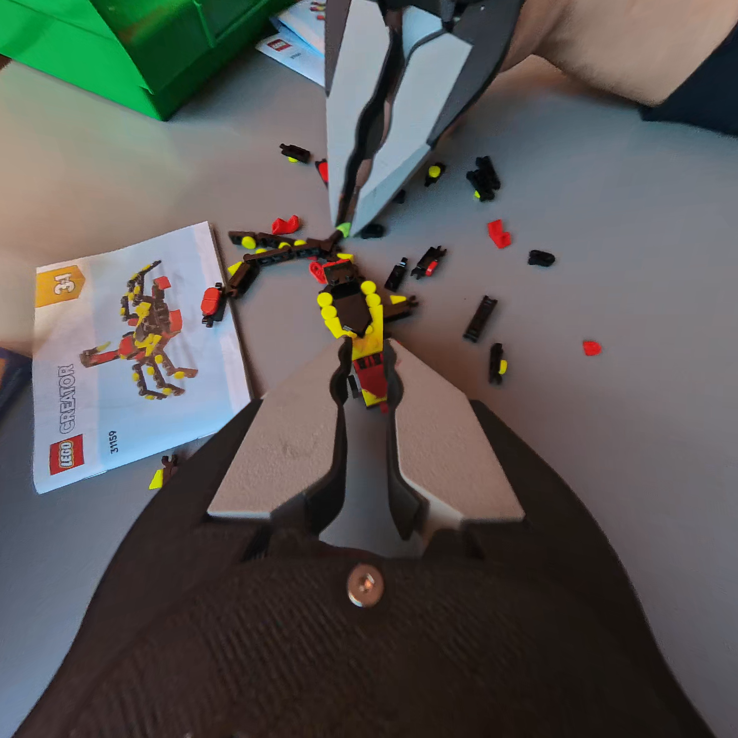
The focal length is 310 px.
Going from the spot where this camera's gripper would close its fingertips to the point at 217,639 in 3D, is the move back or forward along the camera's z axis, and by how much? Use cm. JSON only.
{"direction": "back", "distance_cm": 10.8}

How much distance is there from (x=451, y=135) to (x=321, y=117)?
3.95 inches

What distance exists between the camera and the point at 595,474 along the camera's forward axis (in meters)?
0.155

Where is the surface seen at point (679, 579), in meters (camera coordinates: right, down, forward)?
(0.140, 0.095, 0.140)

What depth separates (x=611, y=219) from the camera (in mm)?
209

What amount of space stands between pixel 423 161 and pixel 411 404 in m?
0.149

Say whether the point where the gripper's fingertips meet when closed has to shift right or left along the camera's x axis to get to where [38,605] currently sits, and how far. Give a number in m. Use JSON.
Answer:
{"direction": "left", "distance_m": 0.141}

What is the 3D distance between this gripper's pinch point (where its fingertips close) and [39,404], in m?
0.169

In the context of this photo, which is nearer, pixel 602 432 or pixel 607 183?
pixel 602 432

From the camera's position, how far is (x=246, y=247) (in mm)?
195

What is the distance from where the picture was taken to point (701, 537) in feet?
0.478

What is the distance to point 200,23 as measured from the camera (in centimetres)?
20.9

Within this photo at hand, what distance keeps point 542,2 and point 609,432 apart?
0.231m

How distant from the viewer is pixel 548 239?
0.203m

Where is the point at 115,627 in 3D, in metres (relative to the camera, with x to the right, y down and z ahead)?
(-0.040, 0.040, 0.048)

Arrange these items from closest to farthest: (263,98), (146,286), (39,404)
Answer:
(39,404), (146,286), (263,98)

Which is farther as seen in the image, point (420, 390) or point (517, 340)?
point (517, 340)

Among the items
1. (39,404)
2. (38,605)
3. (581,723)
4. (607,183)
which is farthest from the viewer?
(607,183)

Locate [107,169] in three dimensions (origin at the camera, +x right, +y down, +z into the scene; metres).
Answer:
(-0.184, -0.140, 0.217)

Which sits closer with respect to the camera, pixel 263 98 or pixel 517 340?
pixel 517 340

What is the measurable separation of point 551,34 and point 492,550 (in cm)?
29.5

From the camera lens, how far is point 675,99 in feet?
0.716

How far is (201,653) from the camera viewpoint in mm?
43

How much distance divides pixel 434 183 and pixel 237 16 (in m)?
0.196

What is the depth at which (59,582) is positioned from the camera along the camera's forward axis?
5.33 inches

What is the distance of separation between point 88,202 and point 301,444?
25.0cm

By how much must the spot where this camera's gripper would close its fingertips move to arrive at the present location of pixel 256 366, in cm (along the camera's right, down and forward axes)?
(-6.2, 1.4, 1.9)
